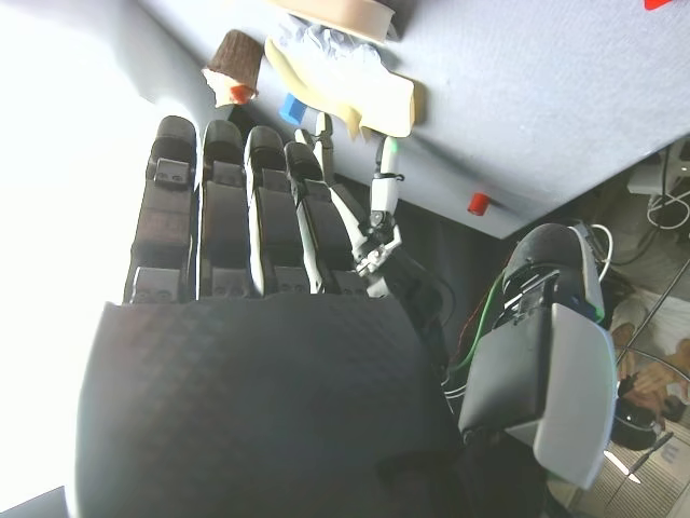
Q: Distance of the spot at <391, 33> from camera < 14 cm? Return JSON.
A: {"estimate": false}
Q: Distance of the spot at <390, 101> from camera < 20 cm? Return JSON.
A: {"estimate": false}
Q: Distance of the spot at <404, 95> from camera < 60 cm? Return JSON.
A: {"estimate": true}
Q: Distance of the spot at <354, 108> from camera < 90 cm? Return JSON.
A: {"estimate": true}
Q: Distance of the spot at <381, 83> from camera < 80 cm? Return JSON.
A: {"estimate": true}
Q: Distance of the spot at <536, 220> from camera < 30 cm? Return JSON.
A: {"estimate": false}
